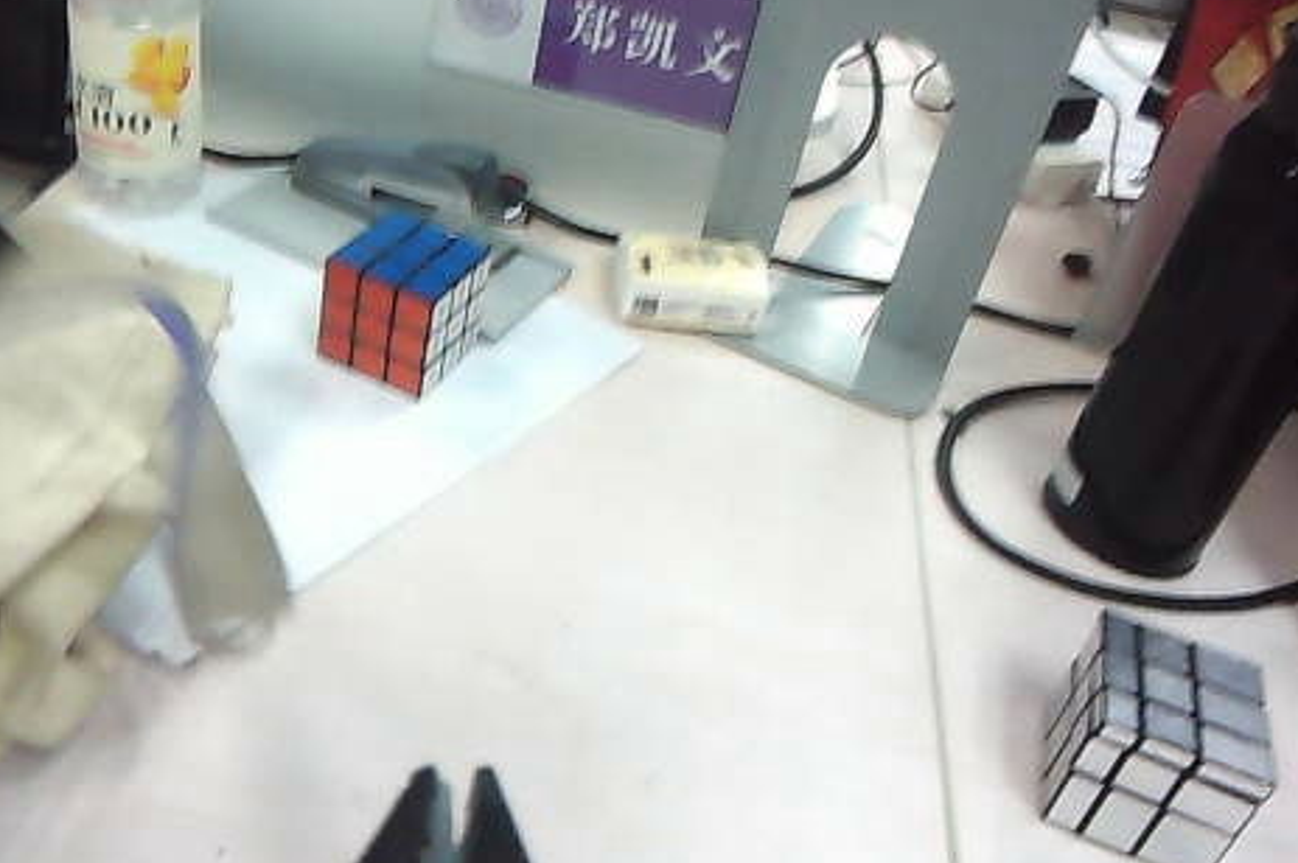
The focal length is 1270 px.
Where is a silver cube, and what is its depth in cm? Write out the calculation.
Position in the image: (1159, 743)
Edges: (1122, 853), (1205, 645)
Size in the image = sqrt((1205 - 1122)**2 + (853 - 645)**2) = 224 px
True size ~ 8.0 cm
Distance = focal length * true size / size in the image = 1270 * 8.0 / 224 = 45.4 cm
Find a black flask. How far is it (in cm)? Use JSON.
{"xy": [1260, 320], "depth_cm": 52.4}
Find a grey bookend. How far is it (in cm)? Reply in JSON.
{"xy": [918, 96], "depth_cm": 103.2}
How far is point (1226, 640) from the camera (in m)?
0.564
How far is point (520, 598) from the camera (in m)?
0.510
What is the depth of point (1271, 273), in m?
0.514
